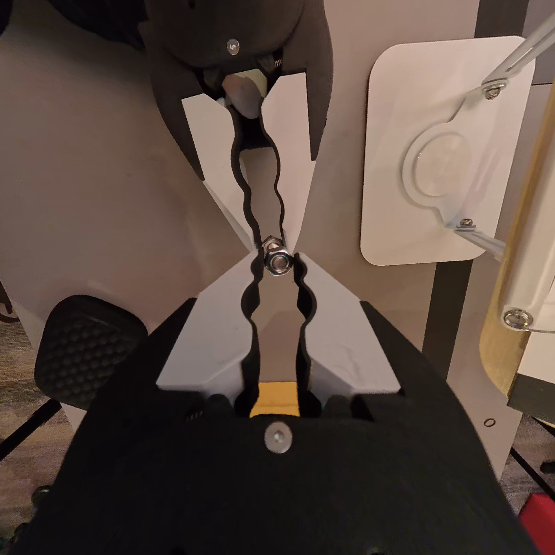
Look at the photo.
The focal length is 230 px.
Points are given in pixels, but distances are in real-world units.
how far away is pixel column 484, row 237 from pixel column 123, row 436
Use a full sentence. The distance separating pixel column 123, row 436 and pixel column 484, row 237 is roughly 308 mm.
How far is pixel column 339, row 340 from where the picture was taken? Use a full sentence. Relative to the camera, pixel column 339, row 340 sits at a depth of 77 mm.
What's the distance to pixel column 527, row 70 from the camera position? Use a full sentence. Looking through the camera, pixel column 527, row 70 is about 238 mm away.
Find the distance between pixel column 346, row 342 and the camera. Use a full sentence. Relative to the camera, pixel column 346, row 342 sits at a depth of 77 mm.
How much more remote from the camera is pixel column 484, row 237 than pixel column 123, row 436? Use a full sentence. Pixel column 484, row 237 is more remote from the camera than pixel column 123, row 436 by 178 mm.
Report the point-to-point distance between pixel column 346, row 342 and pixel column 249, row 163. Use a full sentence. The 3D distance between pixel column 346, row 342 and pixel column 249, row 163 comes to 249 mm.
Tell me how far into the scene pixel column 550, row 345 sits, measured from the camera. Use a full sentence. By my estimate, pixel column 550, row 345 is 136 mm from the camera.
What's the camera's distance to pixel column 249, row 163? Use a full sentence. Looking through the camera, pixel column 249, row 163 is about 266 mm away.
